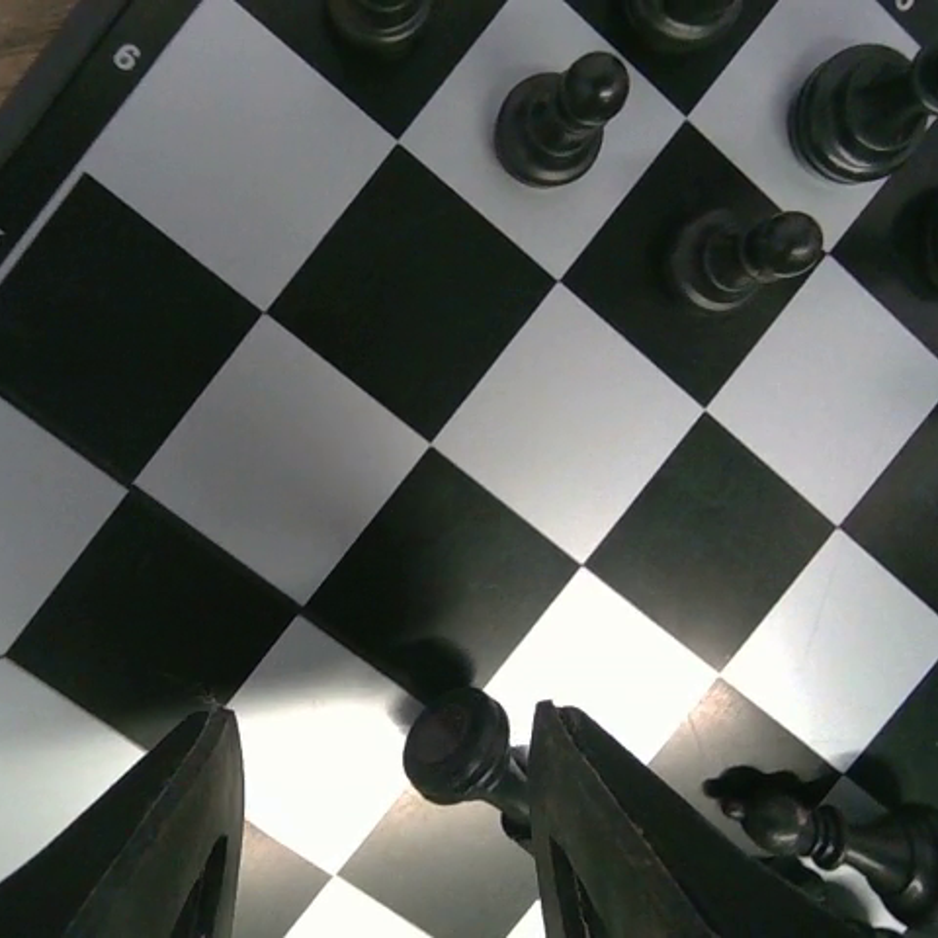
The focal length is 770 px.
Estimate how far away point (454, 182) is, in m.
0.113
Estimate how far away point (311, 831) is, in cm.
12.3
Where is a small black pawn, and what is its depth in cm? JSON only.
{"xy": [724, 262], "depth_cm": 10.9}
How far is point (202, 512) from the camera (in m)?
0.115
